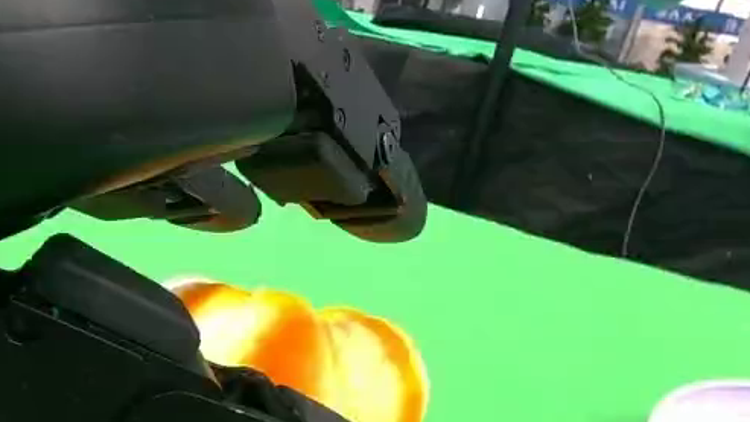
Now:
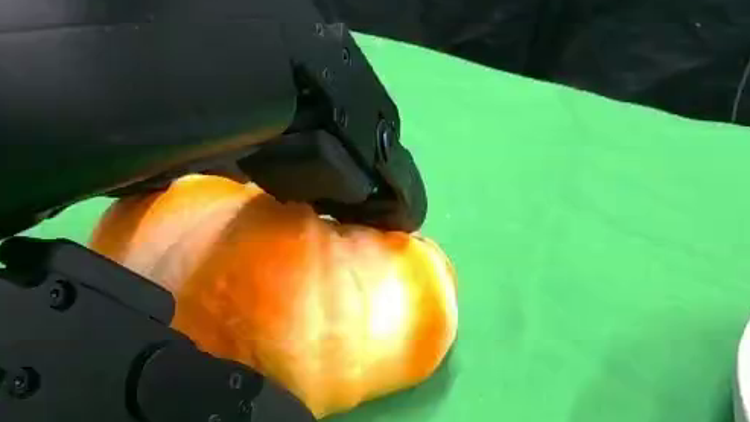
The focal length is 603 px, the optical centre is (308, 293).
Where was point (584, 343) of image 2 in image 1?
out of view
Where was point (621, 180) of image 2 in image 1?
[542, 302]
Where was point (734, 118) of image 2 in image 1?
[624, 254]
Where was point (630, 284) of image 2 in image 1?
[556, 386]
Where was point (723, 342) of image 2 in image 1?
out of view
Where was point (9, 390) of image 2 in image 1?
on the gripper
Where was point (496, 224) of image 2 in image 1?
[445, 335]
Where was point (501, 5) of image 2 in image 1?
[428, 149]
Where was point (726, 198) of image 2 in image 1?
[625, 320]
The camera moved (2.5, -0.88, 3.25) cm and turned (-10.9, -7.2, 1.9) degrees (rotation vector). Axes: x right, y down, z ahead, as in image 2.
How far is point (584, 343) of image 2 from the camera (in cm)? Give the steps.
In image 1: out of view, so can't triangulate
Depth by eye ~ 19.5 cm
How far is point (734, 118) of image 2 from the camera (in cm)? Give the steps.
In image 1: (624, 254)
Lens distortion: too large to triangulate
Depth by eye ~ 73.4 cm
